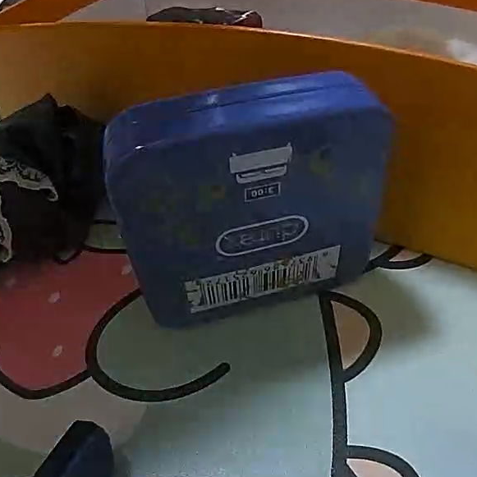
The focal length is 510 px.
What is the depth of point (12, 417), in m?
0.124
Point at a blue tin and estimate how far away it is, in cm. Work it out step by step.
Location: (255, 199)
Endpoints: (117, 222), (388, 173)
Span in the image = sqrt((388 - 117)**2 + (222 - 173)**2) = 275 px
True span ~ 6.5 cm
Depth = focal length * true span / span in the image = 510 * 6.5 / 275 = 12.1 cm
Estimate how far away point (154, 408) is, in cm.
12.7
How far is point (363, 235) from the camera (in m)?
0.137
